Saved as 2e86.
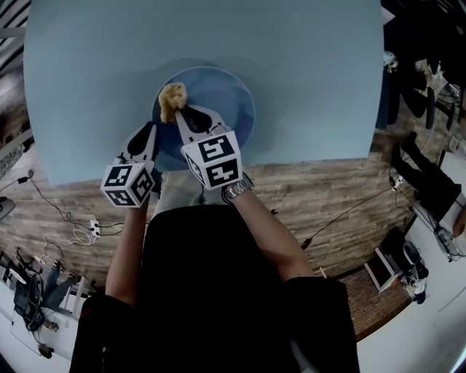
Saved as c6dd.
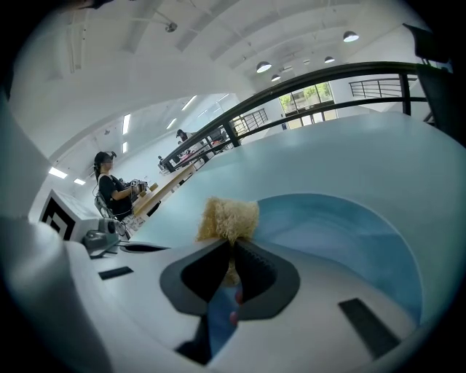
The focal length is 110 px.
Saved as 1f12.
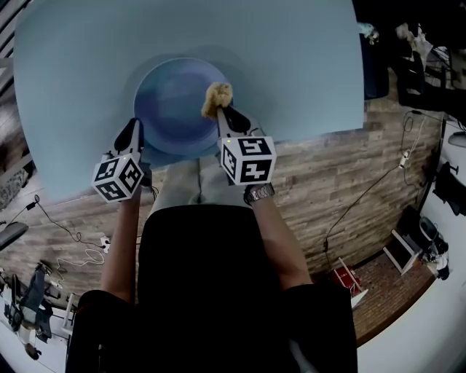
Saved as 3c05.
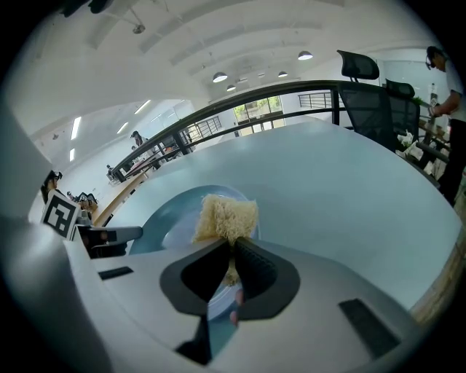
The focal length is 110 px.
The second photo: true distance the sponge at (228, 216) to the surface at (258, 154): 0.36 m
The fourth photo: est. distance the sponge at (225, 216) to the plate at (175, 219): 0.17 m
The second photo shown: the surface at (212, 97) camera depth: 4.32 m
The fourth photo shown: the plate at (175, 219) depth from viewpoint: 0.22 m
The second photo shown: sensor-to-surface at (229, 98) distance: 4.34 m
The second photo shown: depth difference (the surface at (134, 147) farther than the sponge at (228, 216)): 3.89 m
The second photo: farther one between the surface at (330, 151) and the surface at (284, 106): The surface at (284, 106)
